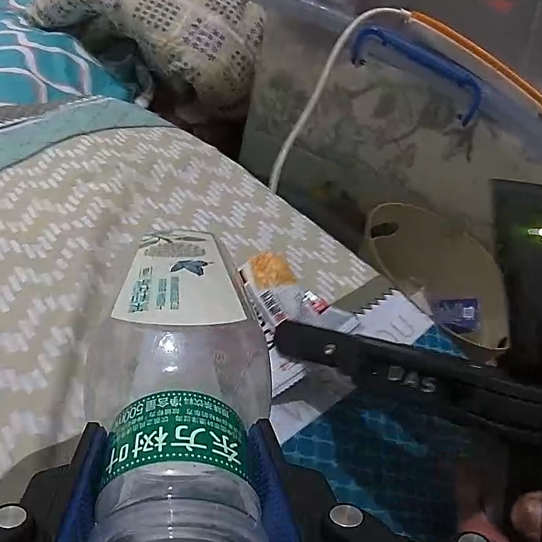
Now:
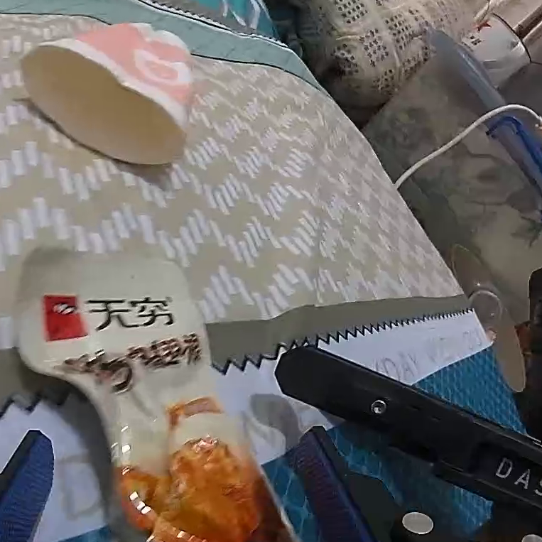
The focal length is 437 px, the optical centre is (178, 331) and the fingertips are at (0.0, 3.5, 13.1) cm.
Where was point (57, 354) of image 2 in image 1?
out of view
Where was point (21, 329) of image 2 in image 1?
out of view
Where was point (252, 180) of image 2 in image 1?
[3, 315]
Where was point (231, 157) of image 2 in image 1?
out of view
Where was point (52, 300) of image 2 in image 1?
out of view
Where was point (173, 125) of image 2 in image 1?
out of view
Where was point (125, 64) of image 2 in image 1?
out of view
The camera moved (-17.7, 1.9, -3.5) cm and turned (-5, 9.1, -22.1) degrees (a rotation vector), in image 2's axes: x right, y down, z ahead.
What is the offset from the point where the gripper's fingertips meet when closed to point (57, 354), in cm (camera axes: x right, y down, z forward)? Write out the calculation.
Match in image 1: out of view, so can't triangulate
Depth by eye: about 13.0 cm
Right of the camera = (x - centre x) * depth / focal length = (57 - 178) * 13.0 / 437 = -3.6 cm
Down from the camera = (y - centre y) * depth / focal length = (354 - 331) * 13.0 / 437 = 0.7 cm
From the fingertips = (right, down, depth) - fingertips = (-3.6, 0.7, 13.0) - (0.0, 3.5, 13.1) = (-3.6, -2.8, -0.1) cm
Between the fingers? no
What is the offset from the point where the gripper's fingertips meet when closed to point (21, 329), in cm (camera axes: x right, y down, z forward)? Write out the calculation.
Match in image 1: out of view, so can't triangulate
Depth by eye: about 12.7 cm
Right of the camera: about -4.8 cm
Down from the camera: about -0.1 cm
From the fingertips = (right, down, depth) - fingertips = (-4.8, -0.1, 12.7) - (0.0, 3.5, 13.1) = (-4.8, -3.6, -0.4) cm
Between the fingers? no
